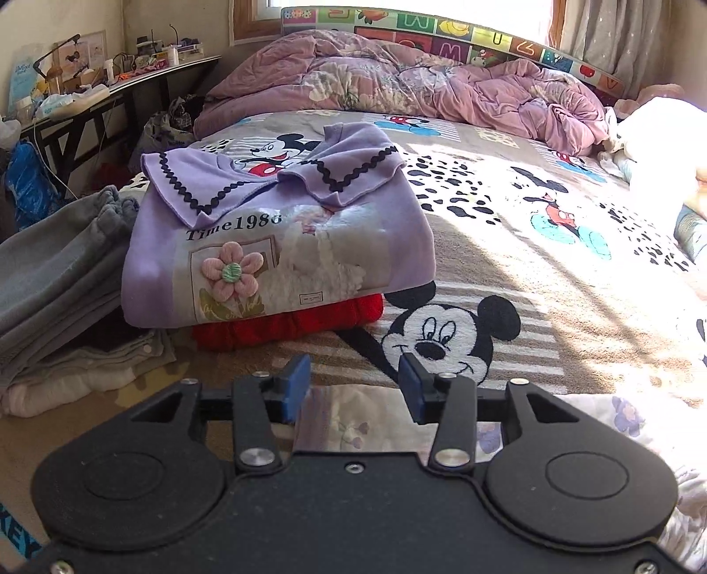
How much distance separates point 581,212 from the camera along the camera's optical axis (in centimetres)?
61.1

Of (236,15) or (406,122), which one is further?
(236,15)

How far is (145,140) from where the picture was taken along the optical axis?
3.903 ft

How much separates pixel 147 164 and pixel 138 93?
178.1 cm

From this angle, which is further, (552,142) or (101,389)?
(552,142)

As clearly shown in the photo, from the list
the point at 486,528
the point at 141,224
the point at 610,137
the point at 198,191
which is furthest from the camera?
the point at 610,137

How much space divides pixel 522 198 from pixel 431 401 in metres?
0.66

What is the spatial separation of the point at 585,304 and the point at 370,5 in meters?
1.49

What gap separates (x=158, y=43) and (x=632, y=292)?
204.8 centimetres

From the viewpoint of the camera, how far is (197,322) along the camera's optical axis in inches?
8.51

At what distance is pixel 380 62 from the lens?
107.9cm

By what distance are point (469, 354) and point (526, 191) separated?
505mm

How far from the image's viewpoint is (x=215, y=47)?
1.21m

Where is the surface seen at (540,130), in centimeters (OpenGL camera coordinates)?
(70.6, 59.2, -101.7)

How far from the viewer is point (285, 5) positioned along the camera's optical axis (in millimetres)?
1098

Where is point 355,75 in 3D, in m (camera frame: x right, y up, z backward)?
(0.001, 0.749, -1.014)

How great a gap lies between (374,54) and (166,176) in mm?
1191

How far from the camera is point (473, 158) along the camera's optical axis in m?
0.76

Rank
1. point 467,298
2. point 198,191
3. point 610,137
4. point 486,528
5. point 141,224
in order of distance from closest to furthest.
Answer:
1. point 486,528
2. point 141,224
3. point 198,191
4. point 467,298
5. point 610,137

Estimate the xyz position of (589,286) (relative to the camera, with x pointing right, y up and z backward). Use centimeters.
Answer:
(35.8, -0.2, -41.5)

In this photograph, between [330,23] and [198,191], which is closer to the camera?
[198,191]

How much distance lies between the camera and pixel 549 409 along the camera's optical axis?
0.08 metres

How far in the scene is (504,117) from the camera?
1031 mm
